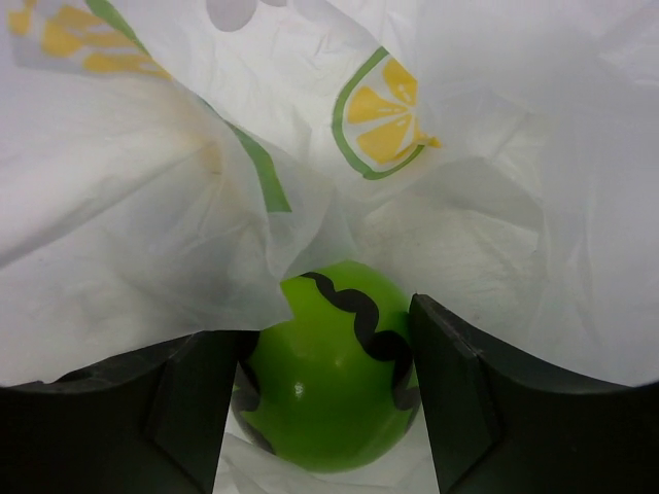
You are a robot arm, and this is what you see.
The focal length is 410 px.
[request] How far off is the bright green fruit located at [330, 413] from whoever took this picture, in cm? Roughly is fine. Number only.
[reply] 12
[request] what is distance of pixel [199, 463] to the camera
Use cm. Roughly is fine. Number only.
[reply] 10
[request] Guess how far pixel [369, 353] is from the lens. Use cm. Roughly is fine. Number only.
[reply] 13
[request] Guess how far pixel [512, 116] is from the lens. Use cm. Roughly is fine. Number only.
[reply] 19
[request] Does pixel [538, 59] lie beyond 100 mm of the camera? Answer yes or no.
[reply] Yes.
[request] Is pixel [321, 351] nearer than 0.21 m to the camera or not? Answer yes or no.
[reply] Yes.
